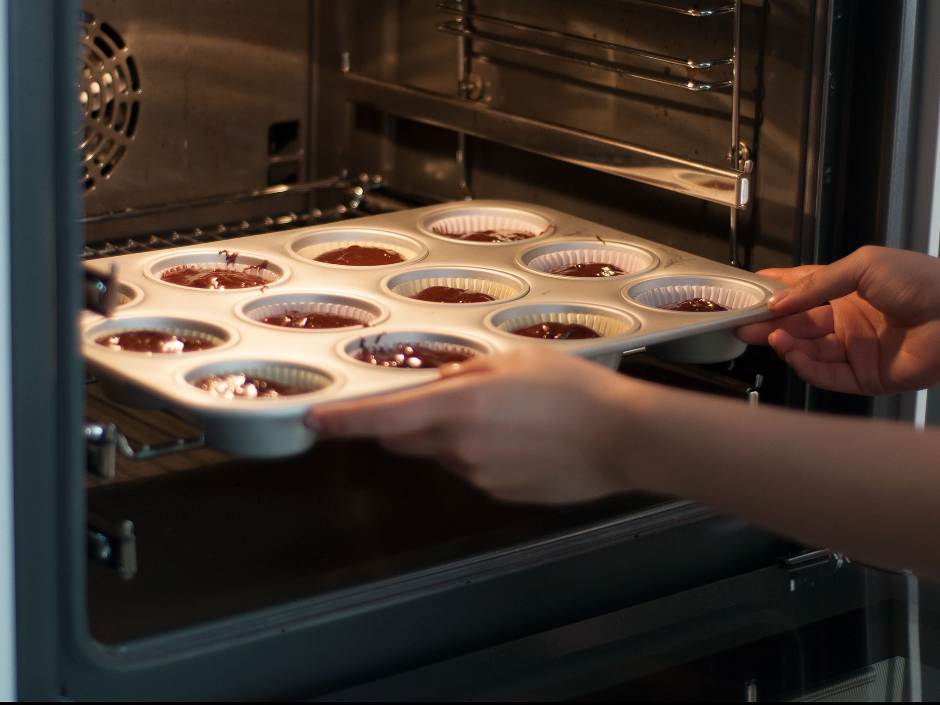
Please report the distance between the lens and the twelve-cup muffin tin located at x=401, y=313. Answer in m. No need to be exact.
Roughly 0.89 m.

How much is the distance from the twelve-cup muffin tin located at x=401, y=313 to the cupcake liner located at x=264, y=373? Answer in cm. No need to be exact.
The distance is about 10 cm.

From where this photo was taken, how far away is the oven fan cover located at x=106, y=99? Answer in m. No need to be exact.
That's 1.03 m.

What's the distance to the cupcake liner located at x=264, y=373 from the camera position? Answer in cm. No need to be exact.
It's about 82 cm away.

